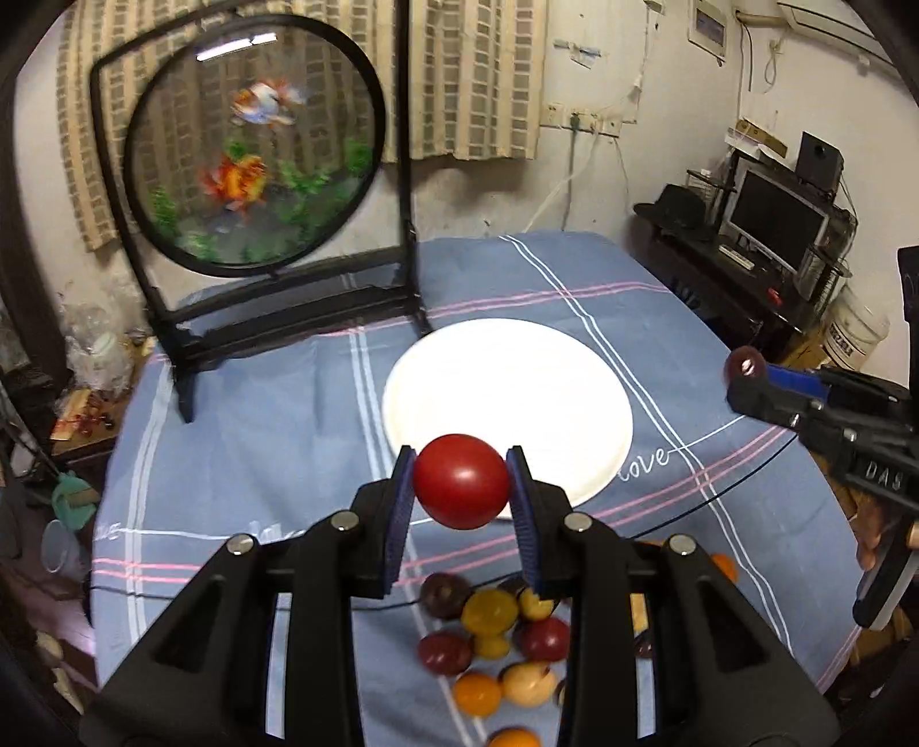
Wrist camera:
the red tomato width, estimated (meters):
0.032
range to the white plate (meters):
0.413
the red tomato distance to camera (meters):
0.101
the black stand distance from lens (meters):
0.270
